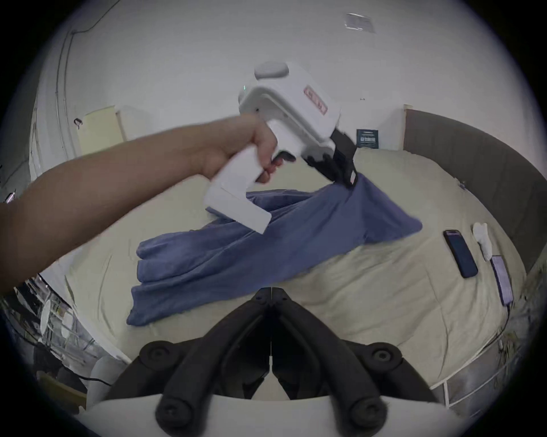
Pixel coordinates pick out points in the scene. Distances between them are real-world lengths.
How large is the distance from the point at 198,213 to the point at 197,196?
5.95 inches

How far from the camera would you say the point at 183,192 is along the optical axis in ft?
2.211

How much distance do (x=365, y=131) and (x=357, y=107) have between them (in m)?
0.177

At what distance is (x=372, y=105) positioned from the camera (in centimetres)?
78.3

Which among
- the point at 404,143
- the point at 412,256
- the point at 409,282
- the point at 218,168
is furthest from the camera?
the point at 404,143

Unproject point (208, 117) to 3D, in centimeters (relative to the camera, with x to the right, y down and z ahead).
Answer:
(-46.3, -71.9, 94.0)

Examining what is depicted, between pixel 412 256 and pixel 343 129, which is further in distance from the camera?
pixel 343 129

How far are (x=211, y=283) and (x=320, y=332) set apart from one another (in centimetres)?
24.6

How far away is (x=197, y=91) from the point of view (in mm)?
813

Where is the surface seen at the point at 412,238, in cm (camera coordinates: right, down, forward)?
(32.8, 4.6, 28.9)

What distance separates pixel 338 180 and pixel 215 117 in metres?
1.066

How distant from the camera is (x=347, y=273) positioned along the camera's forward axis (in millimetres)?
267

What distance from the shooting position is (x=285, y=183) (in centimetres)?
57.6

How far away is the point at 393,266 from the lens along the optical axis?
25.3 cm

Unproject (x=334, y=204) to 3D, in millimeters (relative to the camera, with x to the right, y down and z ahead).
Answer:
(110, -26, 275)

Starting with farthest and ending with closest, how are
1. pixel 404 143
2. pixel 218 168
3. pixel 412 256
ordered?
pixel 404 143 → pixel 412 256 → pixel 218 168

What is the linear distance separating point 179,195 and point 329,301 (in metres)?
0.714

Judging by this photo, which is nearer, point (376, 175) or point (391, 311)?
point (391, 311)

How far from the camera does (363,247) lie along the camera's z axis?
0.303 m

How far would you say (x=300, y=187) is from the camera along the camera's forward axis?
0.538 meters

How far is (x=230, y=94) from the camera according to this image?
2.753 ft

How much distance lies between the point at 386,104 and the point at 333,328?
130.2 cm

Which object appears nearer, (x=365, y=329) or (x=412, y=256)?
(x=365, y=329)
